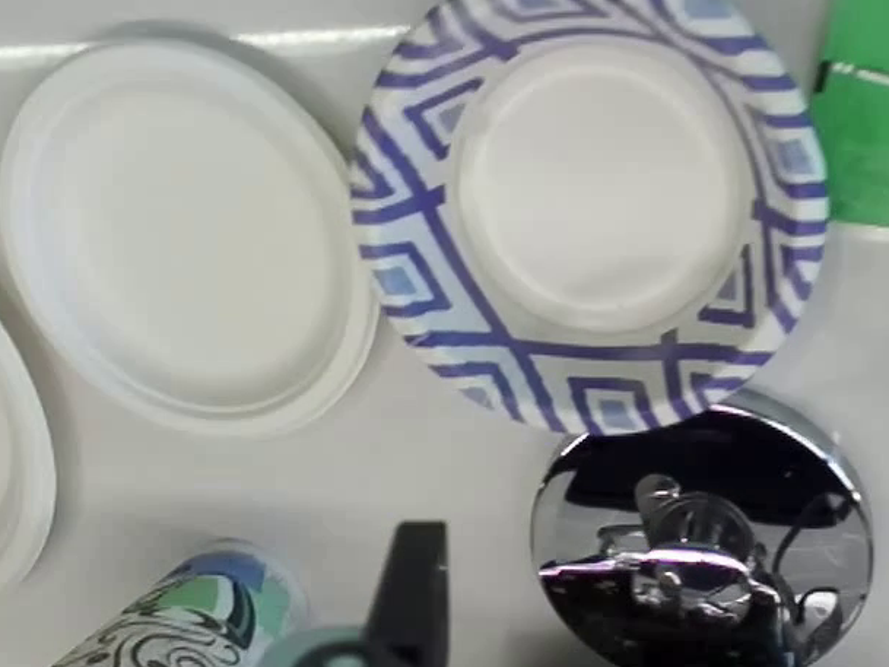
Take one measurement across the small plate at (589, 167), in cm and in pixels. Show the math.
Actual span ≈ 14.5 cm
Opposite edges: (371, 267), (810, 125)
Span in the image = √((810 - 371)² + (267 - 125)²) = 461 px
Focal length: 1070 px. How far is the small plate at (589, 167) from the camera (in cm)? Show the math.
Depth = focal length · actual span / span in the image = 1070 · 14.5 / 461 = 33.7 cm
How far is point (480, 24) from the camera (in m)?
0.317
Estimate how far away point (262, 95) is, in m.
0.367
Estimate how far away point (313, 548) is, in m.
0.457
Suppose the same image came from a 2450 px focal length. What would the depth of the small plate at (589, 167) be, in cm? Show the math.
Depth = focal length · actual span / span in the image = 2450 · 14.5 / 461 = 77.1 cm
